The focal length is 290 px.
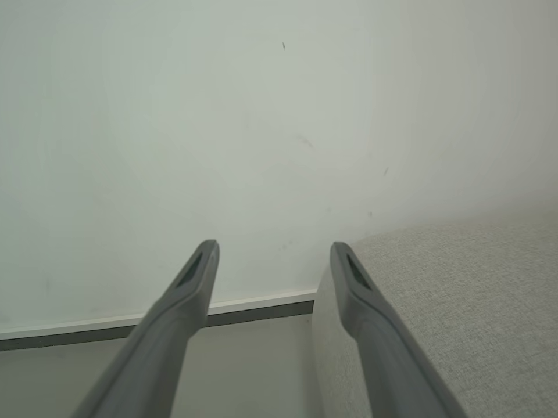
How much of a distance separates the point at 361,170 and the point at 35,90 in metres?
0.61

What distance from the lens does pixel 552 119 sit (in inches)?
21.71

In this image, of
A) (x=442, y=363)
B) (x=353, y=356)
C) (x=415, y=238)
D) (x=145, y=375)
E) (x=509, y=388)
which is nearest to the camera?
(x=145, y=375)

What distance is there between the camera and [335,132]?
54.6cm

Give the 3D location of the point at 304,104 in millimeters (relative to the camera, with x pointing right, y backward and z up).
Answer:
(44, -526, 187)

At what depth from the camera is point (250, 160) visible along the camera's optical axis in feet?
1.83

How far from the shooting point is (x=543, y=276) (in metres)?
0.23

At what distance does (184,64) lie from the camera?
0.49m

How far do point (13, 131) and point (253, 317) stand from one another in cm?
62.6

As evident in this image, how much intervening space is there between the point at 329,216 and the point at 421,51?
33.6cm

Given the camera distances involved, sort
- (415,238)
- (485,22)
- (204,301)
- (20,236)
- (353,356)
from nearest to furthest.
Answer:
(204,301), (353,356), (415,238), (485,22), (20,236)

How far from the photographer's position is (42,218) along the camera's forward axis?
1.893ft

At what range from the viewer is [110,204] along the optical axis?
57.4 cm

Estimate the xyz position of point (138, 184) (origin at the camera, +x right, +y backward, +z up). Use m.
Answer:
(-0.279, -0.563, 0.048)

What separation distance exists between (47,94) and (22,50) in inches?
2.87

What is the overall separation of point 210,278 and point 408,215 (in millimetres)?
609

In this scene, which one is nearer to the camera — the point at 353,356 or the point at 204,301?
the point at 204,301

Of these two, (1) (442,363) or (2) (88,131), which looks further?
(2) (88,131)

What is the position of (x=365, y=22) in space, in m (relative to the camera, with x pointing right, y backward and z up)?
(0.142, -0.483, 0.305)

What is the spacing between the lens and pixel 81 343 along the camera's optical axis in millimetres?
701

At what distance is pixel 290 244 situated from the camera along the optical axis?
2.073 ft

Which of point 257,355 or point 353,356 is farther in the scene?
point 257,355

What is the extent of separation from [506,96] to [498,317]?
506mm
